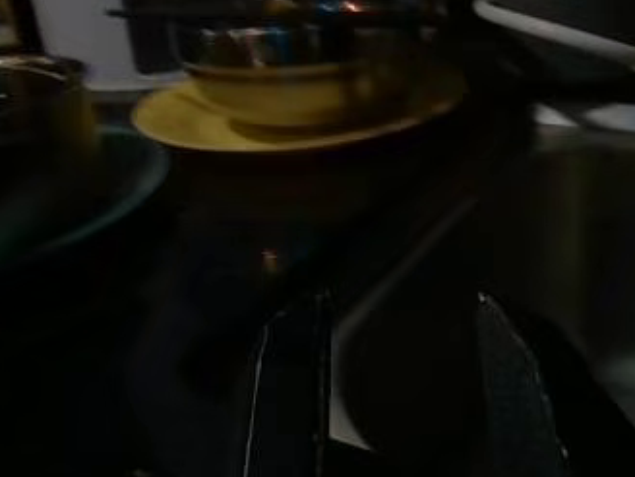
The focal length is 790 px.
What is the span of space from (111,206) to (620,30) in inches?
13.77

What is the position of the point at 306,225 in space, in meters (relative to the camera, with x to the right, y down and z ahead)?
(-0.005, -0.006, 0.376)

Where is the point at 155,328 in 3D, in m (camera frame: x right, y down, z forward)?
(-0.062, 0.034, 0.304)

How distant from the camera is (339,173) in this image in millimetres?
433

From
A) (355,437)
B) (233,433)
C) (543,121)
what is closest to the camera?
(233,433)

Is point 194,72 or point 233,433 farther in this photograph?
point 194,72

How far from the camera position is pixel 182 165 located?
459mm

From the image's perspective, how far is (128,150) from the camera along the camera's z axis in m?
0.437

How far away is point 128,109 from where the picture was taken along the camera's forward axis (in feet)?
1.874

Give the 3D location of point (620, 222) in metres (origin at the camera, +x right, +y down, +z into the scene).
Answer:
(0.202, -0.011, 0.516)

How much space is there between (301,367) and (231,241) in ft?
0.921

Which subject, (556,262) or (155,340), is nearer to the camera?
(155,340)

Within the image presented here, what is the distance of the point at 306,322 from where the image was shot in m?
0.099

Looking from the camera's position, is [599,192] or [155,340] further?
[599,192]

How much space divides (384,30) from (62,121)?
0.180 meters

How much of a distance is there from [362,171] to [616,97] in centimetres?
21.3

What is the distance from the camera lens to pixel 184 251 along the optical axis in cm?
36.3

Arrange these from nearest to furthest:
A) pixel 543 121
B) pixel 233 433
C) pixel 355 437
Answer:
1. pixel 233 433
2. pixel 355 437
3. pixel 543 121

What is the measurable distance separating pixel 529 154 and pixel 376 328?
8.07 inches

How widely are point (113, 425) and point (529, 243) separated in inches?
12.88

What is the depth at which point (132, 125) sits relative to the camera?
1.741ft

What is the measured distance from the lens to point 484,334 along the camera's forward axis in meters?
0.103

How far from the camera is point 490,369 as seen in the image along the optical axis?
10.0cm
